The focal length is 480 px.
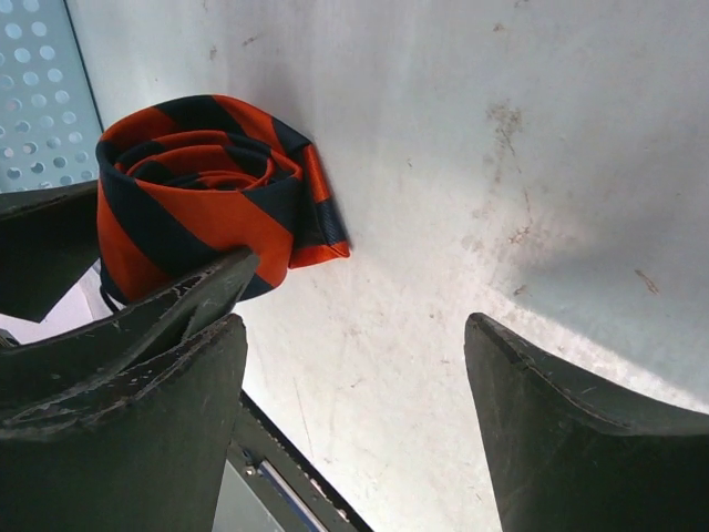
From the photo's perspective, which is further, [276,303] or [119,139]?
[276,303]

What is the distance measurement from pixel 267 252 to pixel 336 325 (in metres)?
0.060

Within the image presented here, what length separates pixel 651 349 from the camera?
4.98 inches

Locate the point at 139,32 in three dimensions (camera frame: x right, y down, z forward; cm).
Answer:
(-12.3, -13.3, 26.9)

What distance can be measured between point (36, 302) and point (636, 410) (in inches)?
8.34

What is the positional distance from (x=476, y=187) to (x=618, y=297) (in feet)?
0.166

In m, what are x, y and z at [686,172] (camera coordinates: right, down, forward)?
(0.074, -0.021, 0.106)

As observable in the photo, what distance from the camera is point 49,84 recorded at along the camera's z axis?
335 mm

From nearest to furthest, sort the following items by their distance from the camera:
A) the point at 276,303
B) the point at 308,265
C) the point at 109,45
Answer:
the point at 308,265, the point at 276,303, the point at 109,45

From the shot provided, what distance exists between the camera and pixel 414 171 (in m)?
0.163

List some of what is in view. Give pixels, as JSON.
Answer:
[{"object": "roll", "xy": [203, 188]}]

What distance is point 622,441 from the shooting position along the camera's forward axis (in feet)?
0.198

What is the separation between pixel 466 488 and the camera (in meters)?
0.211

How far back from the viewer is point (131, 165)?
0.178 meters

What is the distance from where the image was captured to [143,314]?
0.490 feet

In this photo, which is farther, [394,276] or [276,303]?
[276,303]

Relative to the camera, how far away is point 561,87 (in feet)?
0.388

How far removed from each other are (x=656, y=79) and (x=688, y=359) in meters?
0.070
